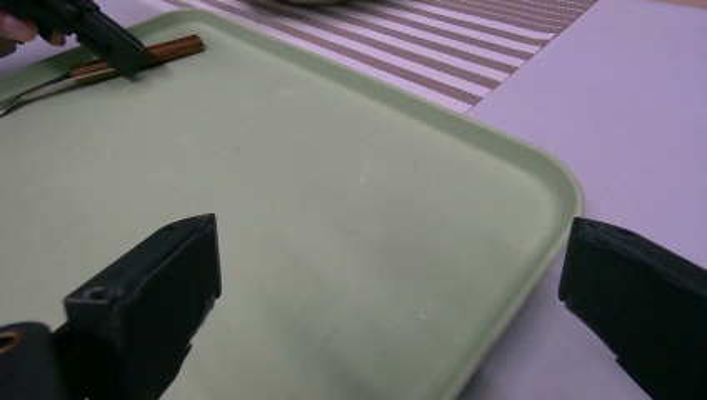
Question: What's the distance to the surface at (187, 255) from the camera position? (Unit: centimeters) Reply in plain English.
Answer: Somewhere near 6.9 cm.

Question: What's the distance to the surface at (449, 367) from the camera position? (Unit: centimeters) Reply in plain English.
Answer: Somewhere near 12.4 cm.

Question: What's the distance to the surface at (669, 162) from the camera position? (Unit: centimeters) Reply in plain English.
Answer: Somewhere near 18.0 cm.

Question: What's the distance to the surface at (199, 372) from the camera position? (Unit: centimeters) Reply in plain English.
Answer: Somewhere near 13.1 cm.

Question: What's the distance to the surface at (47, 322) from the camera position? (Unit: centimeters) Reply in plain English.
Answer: Somewhere near 14.9 cm.

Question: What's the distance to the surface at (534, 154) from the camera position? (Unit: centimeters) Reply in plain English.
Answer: Somewhere near 17.4 cm.

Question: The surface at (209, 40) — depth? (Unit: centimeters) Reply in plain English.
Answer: Estimated at 31.7 cm.

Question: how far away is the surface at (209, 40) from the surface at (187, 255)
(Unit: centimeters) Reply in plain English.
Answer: The distance is about 30.5 cm.

